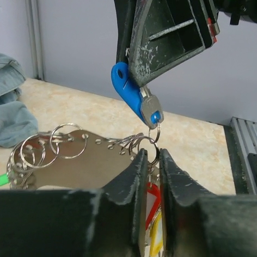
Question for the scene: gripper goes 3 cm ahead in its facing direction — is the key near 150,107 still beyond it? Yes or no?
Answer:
No
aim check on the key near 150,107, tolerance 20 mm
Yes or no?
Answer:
No
